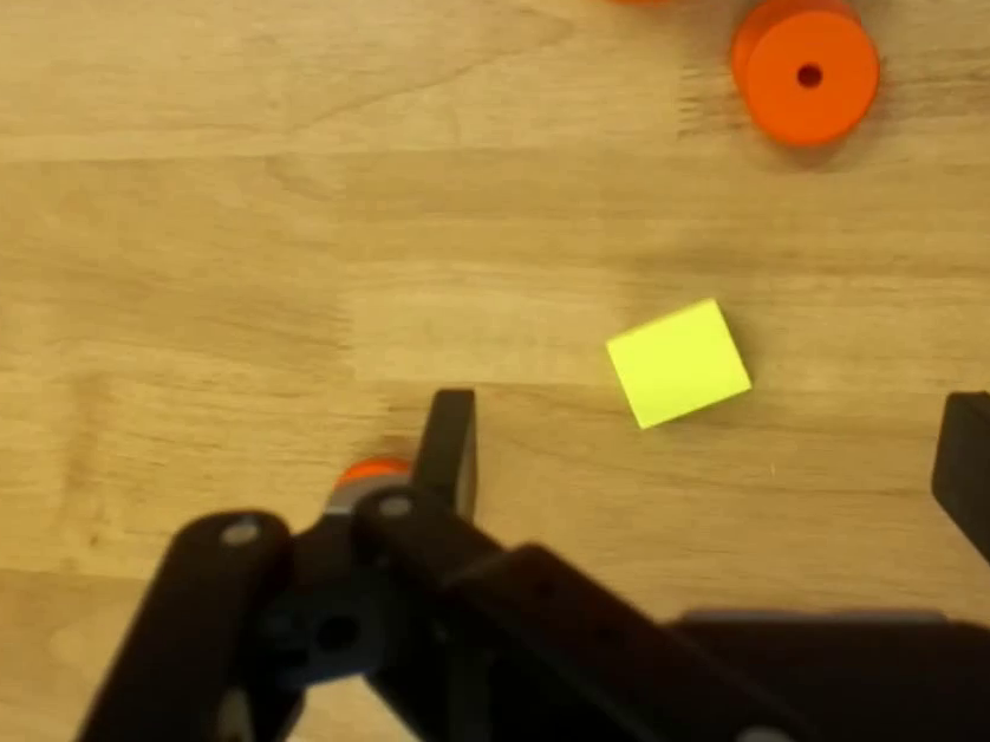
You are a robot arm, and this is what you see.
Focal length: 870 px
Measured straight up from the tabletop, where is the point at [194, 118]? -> It's 0.0 centimetres up.
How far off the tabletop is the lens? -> The camera is at 27.4 centimetres.
